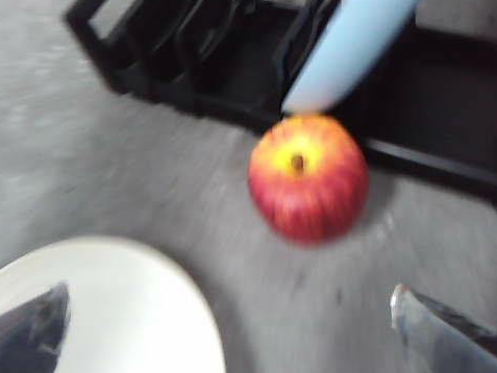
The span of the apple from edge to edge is six centimetres.
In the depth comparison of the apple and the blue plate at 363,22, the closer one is the blue plate.
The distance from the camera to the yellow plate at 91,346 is thirty centimetres.
